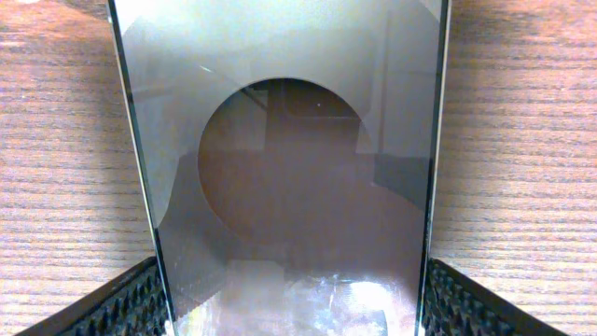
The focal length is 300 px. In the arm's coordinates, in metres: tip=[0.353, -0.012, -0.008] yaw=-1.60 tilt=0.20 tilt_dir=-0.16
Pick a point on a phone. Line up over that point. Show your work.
Phone: at (283, 90)
Where the gripper would land: (298, 275)
Gap right in the picture ≈ -0.005 m
Gap up in the picture ≈ 0.057 m
Picture right, in the arm's axes = (cos(yaw), sin(yaw)) = (cos(-1.60), sin(-1.60)) = (-0.029, -1.000)
Picture up, in the arm's axes = (-sin(yaw), cos(yaw)) = (1.000, -0.029)
Move = gap right × picture right + gap up × picture up = -0.005 × (-0.029, -1.000) + 0.057 × (1.000, -0.029) = (0.057, 0.003) m
New position = tip + move = (0.353, -0.012) + (0.057, 0.003) = (0.410, -0.009) m
Length of the move = √(0.057² + 0.003²) = 0.057 m
Already lined up (within 0.02 m)? 0.057 ≥ 0.02, so no
